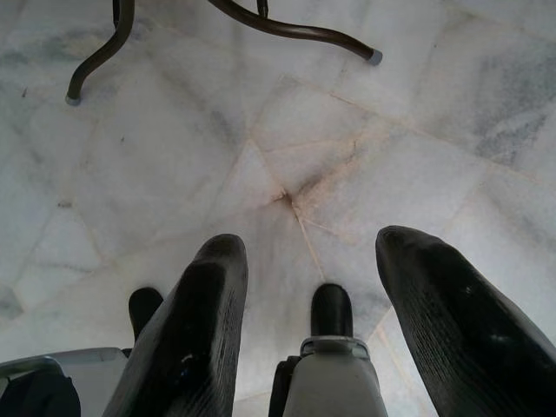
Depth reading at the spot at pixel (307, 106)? approximately 27.6 inches
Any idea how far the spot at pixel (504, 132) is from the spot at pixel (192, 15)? approximately 26.8 inches
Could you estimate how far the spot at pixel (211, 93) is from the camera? approximately 28.9 inches
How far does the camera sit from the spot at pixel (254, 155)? approximately 27.6 inches
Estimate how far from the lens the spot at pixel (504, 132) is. approximately 25.6 inches
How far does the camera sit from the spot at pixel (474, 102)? approximately 26.2 inches
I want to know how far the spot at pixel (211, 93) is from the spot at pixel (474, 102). approximately 20.4 inches
